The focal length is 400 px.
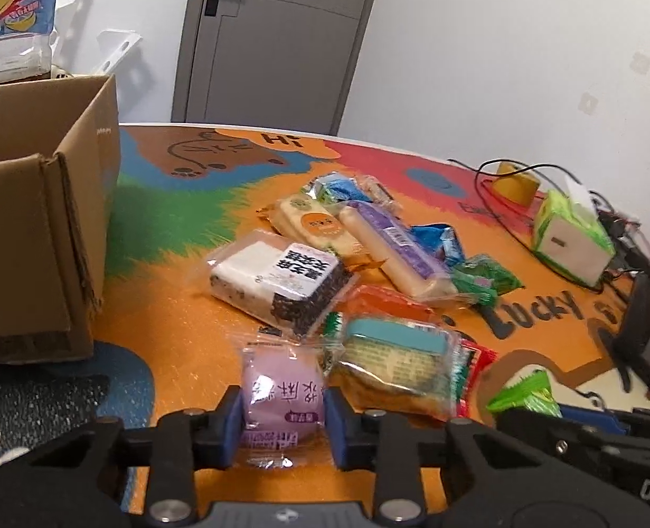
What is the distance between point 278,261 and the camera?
0.220 m

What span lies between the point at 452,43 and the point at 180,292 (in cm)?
143.5

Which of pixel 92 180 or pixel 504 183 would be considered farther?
pixel 504 183

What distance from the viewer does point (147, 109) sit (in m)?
1.654

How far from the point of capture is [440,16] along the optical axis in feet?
4.176

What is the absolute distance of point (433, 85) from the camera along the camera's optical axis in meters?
1.365

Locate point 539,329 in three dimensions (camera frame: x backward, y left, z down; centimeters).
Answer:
(-29.7, -18.4, 5.1)

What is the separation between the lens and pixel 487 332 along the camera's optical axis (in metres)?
0.269

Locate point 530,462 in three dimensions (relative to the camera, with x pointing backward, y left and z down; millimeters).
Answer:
(-73, -49, 44)

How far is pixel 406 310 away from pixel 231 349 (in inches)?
4.07

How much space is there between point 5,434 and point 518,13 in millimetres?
1420

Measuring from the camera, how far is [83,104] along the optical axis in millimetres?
242

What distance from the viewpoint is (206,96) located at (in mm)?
1734

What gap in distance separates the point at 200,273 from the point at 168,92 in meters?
1.769

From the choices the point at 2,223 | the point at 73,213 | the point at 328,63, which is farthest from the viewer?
the point at 328,63

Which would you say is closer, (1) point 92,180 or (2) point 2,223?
(2) point 2,223

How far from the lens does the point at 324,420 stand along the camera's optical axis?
0.444 ft

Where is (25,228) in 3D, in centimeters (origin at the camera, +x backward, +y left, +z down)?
(-10.2, 9.8, -1.5)

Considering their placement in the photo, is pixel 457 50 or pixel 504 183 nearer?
pixel 504 183

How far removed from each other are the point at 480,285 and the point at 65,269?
0.861 feet

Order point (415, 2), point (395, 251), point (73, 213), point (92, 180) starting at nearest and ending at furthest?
point (73, 213)
point (92, 180)
point (395, 251)
point (415, 2)

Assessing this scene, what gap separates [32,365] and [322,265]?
164 millimetres

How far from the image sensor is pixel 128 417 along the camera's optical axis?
144 mm
